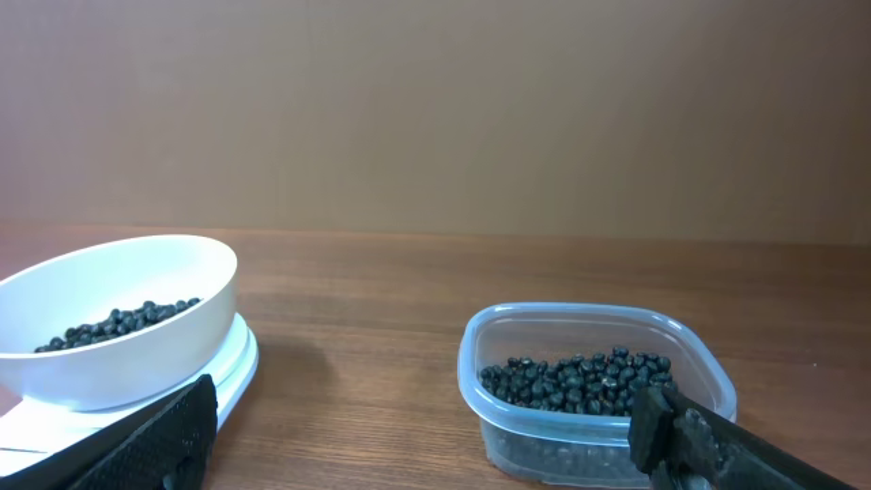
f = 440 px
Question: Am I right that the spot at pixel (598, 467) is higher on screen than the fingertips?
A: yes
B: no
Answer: B

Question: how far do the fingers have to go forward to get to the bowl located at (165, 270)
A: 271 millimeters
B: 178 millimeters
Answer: A

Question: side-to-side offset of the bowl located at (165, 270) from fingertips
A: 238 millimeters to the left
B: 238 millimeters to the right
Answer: A

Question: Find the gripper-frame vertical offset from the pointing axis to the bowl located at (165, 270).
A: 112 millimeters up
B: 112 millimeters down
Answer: B

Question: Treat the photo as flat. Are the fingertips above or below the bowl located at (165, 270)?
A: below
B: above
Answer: A

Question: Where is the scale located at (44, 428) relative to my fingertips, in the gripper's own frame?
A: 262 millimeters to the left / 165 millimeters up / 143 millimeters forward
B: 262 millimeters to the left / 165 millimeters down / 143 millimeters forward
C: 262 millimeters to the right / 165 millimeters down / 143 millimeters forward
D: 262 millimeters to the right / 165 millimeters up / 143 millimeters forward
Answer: B

